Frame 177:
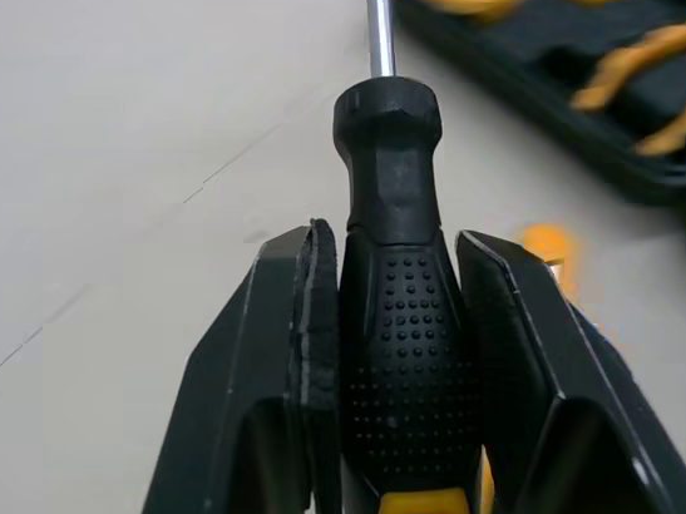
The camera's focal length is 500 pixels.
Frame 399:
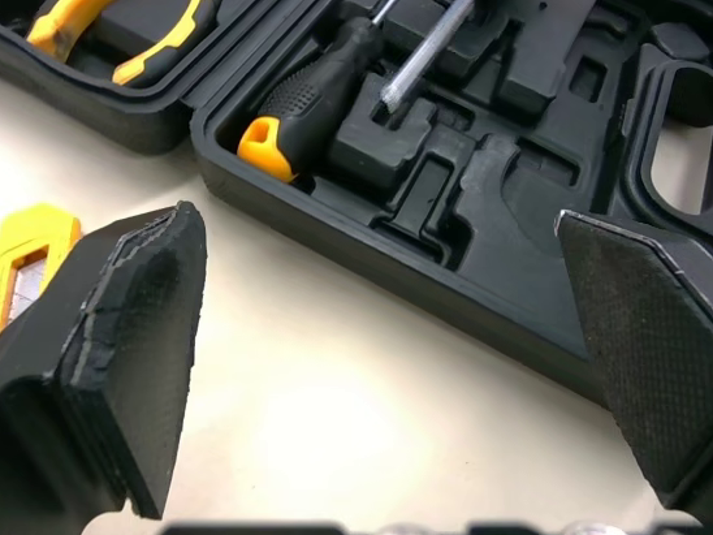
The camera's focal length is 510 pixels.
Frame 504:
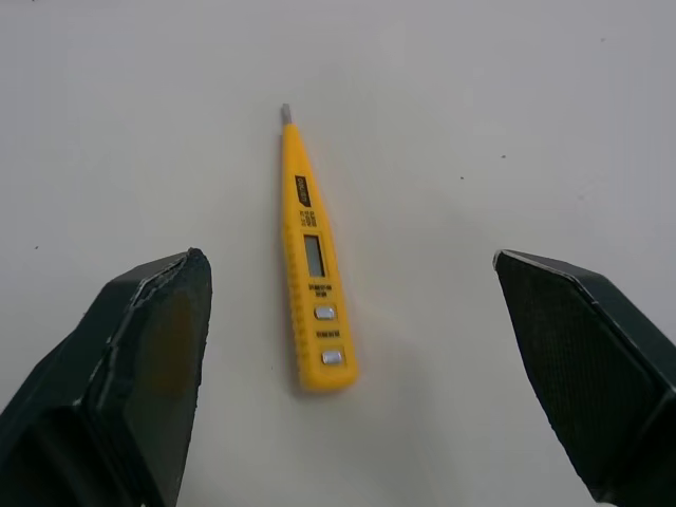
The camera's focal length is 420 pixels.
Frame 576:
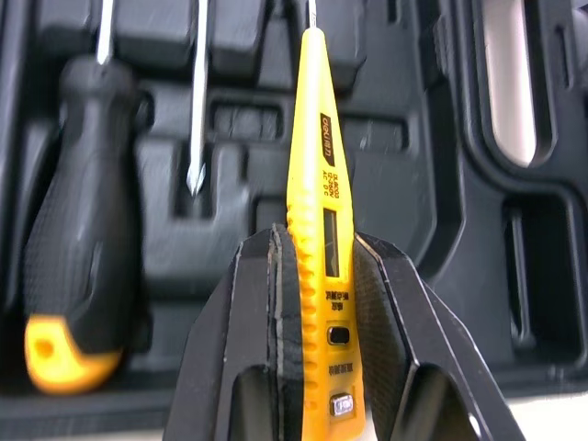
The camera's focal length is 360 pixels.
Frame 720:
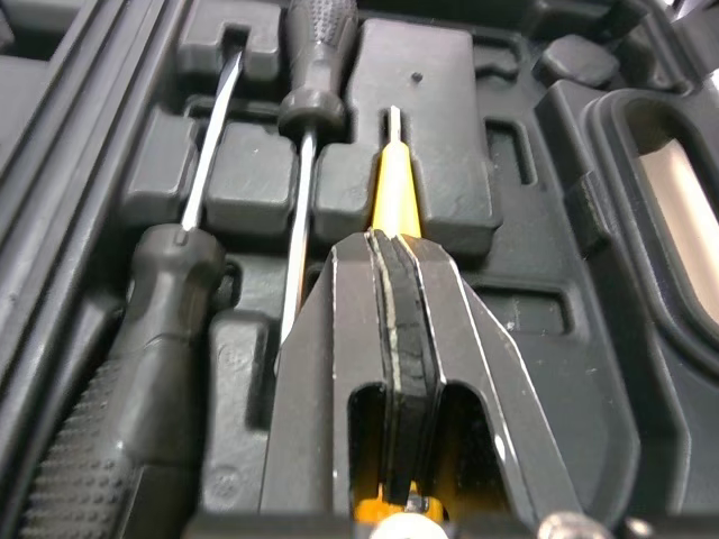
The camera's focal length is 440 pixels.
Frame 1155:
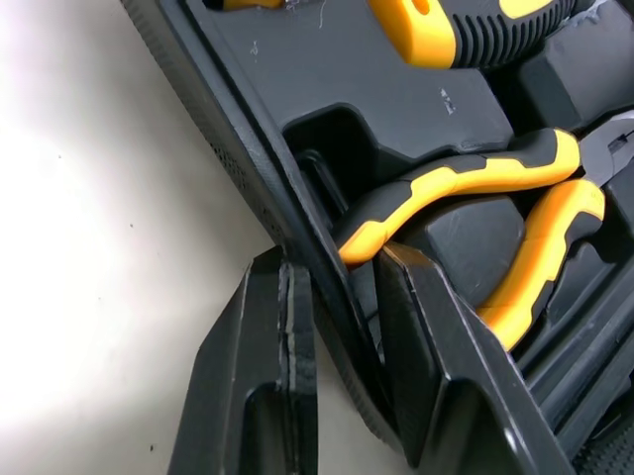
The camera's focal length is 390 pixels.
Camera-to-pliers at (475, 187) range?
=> 10.9 centimeters.
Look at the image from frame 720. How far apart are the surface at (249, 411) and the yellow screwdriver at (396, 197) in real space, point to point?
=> 6.1 centimeters.
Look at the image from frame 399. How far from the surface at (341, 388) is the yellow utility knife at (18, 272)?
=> 10.2 centimeters.
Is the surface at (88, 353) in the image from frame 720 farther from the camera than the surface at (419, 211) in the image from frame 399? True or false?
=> False.
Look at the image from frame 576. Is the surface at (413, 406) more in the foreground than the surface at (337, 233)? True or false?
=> True.
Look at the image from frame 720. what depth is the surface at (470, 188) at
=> 12.3 centimeters.
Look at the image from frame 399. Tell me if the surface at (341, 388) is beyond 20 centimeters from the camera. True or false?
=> False.
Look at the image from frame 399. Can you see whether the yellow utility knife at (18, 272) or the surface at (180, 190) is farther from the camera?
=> The surface at (180, 190).
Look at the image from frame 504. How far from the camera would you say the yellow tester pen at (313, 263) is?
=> 15.3 centimeters.
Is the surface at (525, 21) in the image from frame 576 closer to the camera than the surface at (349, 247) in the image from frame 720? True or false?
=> False.
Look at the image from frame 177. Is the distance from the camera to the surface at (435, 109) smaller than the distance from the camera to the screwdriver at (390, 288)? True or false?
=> False.
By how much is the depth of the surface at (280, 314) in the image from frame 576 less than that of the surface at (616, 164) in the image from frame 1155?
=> 7.3 centimeters.
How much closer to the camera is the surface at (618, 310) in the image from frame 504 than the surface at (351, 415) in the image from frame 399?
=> 9.0 centimeters.
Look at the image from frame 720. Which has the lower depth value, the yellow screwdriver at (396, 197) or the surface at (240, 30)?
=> The yellow screwdriver at (396, 197).
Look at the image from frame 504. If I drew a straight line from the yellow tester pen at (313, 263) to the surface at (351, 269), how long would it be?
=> 1.6 centimeters.
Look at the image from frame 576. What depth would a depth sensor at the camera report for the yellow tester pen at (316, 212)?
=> 9.1 centimeters.
